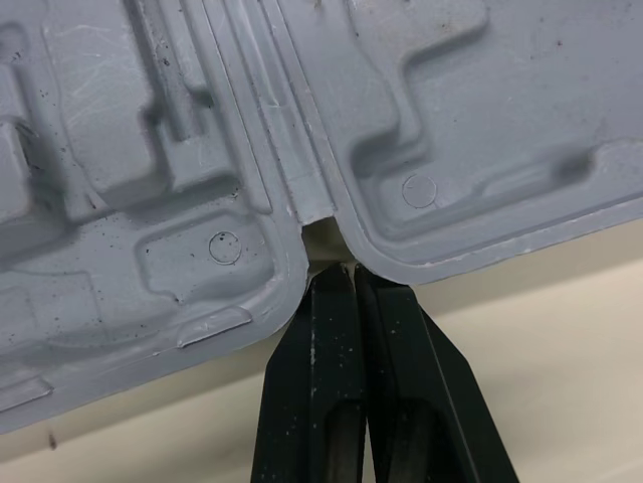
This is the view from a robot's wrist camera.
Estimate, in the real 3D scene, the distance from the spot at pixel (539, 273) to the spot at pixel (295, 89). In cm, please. 7.7 cm
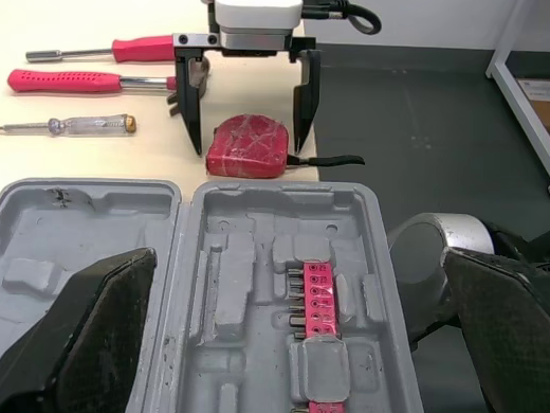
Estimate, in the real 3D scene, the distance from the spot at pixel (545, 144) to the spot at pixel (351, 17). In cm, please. 135.2 cm
